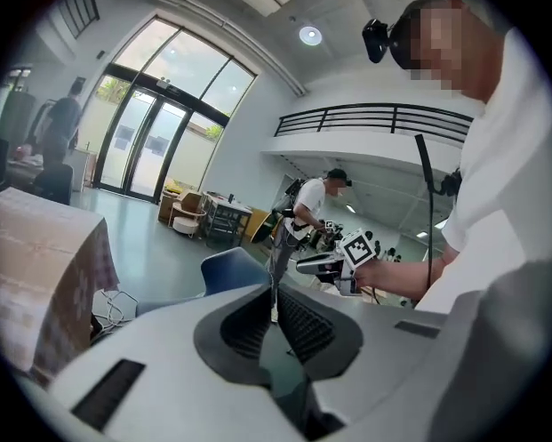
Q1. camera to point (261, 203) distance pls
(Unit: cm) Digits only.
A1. 430.0

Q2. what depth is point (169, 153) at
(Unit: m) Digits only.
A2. 2.492

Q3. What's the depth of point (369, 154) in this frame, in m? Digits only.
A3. 1.730

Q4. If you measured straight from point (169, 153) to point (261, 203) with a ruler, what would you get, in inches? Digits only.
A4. 115.4

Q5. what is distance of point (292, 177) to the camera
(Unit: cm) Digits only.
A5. 464.8

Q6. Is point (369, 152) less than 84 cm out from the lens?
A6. no

